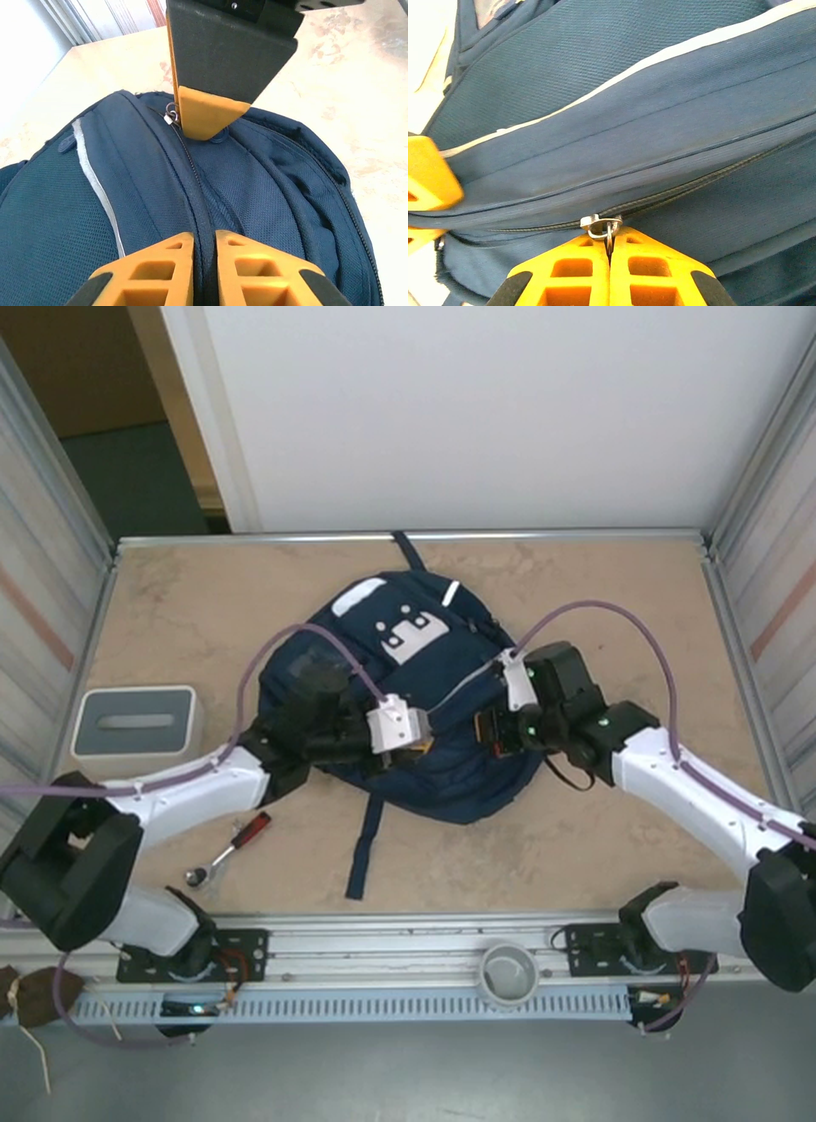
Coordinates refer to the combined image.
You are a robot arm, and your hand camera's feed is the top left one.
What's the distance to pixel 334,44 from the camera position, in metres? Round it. about 0.36 m
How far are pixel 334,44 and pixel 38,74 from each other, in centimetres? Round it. about 64 cm
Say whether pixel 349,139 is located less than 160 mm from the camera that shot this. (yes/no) no
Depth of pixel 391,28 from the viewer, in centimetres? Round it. about 34 cm
